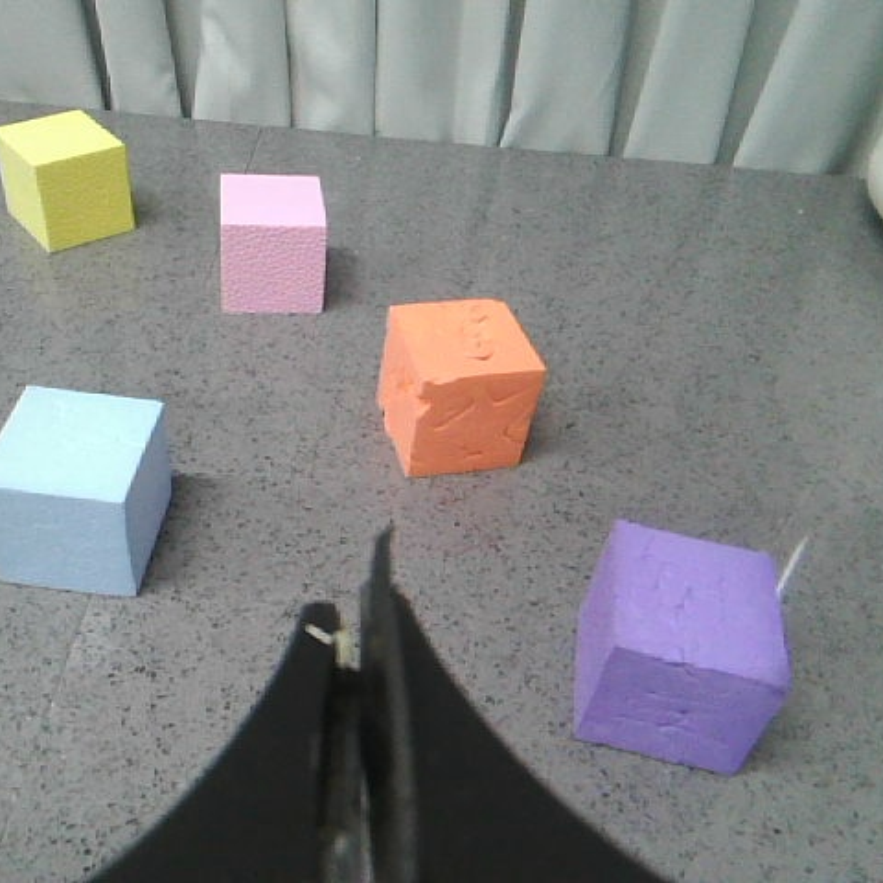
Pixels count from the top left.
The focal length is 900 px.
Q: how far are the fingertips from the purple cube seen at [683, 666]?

Distance is 0.222 m.

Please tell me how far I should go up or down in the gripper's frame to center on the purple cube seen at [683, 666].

Shift 0.112 m down.

